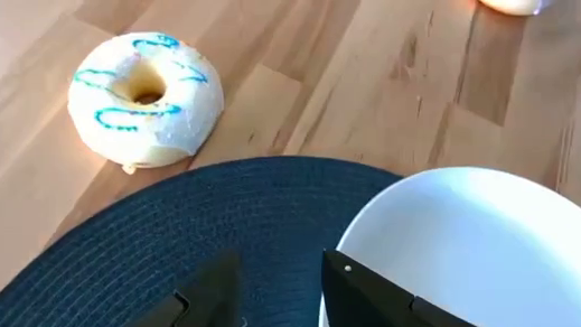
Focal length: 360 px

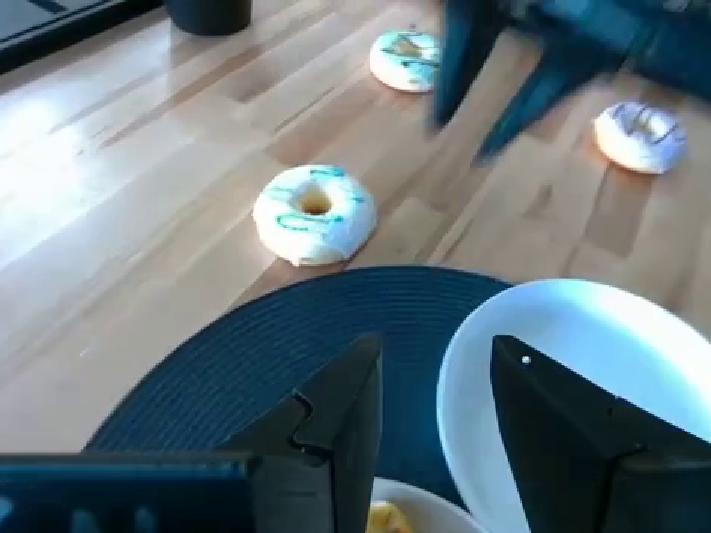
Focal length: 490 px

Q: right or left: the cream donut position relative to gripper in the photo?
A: left
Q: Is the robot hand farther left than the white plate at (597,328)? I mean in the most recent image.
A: Yes.
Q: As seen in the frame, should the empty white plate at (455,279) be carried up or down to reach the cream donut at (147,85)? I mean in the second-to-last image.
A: up
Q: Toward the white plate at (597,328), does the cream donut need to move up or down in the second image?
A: down
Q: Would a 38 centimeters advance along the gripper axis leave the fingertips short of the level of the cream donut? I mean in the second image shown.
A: No.
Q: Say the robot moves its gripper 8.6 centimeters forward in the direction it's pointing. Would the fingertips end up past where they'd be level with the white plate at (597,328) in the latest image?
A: No.
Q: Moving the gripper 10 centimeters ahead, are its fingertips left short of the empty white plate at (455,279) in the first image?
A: No.
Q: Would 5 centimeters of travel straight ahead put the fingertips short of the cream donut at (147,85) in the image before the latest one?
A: Yes.
